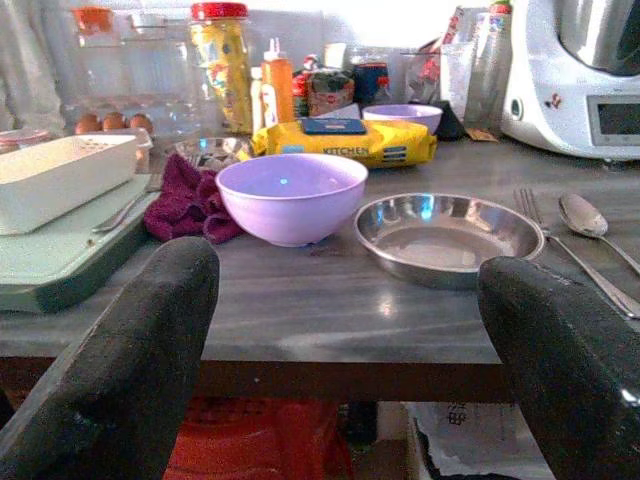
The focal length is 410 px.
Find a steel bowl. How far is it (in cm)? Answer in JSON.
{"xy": [444, 235], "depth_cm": 37.2}
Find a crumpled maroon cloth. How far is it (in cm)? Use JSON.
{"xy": [185, 194], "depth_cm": 42.2}
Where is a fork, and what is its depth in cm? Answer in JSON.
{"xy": [607, 288], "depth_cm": 30.1}
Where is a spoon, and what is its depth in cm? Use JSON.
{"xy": [590, 215], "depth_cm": 39.3}
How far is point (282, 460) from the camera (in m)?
0.529
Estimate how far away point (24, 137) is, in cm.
60.2
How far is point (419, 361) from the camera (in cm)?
26.5
